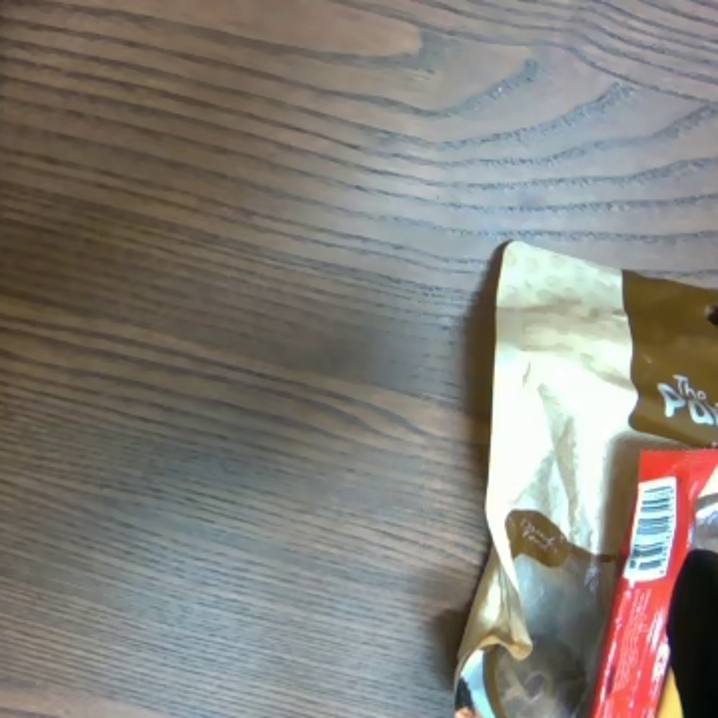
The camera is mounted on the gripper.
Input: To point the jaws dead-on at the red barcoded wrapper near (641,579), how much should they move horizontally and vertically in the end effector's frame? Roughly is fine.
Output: Right 0.05 m; up 0.01 m.
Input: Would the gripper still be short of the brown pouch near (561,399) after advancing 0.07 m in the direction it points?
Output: Yes.
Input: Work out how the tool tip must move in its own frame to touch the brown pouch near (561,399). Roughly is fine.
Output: Right 0.09 m; down 0.03 m; forward 0.11 m.
